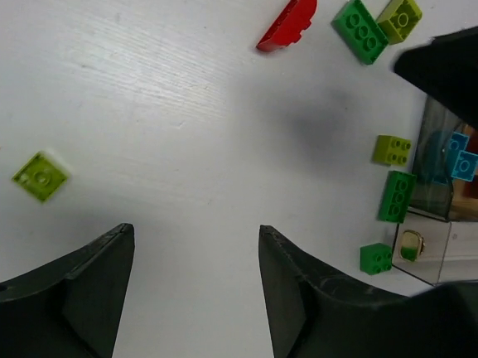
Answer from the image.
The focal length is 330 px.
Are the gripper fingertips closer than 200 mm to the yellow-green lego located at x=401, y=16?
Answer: No.
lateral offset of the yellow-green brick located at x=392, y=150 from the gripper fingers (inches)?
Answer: My estimate is 8.6 in to the right.
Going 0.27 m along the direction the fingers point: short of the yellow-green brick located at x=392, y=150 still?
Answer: No.
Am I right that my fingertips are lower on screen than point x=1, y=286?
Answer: No.
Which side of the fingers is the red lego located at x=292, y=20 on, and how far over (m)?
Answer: Estimate: 0.082 m to the right.
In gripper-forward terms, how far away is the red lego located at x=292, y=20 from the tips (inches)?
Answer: 9.0 in forward.
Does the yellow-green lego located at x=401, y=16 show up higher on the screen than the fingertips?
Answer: Yes.
